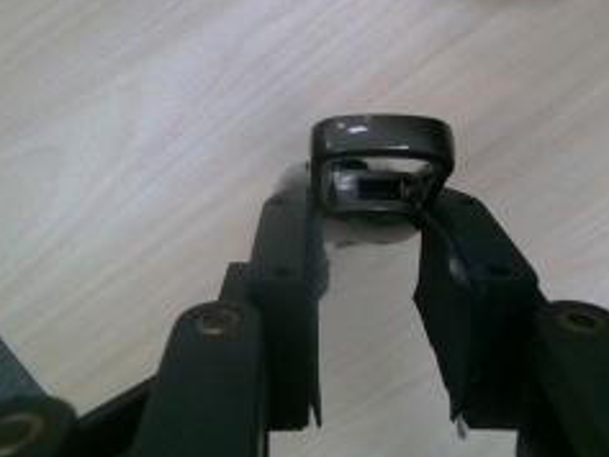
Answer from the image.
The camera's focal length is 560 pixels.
1. At what distance from the camera does pixel (129, 353) appear?
Options: 25 centimeters | 142 centimeters | 44 centimeters | 79 centimeters
25 centimeters
2. Which of pixel (476, 414) and pixel (522, 227) is at the front, depth-wise?
Options: pixel (476, 414) | pixel (522, 227)
pixel (476, 414)
3. What's the z-distance of pixel (358, 342) from the camera?
Options: 47 centimeters | 25 centimeters
25 centimeters
4. Estimate the depth separation of pixel (502, 34) relative to pixel (432, 145).
Options: 14 centimeters | 54 centimeters | 28 centimeters
14 centimeters
5. Give me the depth of pixel (512, 103).
Options: 23 centimeters | 43 centimeters
23 centimeters
6. Determine the distance from pixel (358, 342) to pixel (512, 103).
Options: 12 centimeters | 9 centimeters
12 centimeters
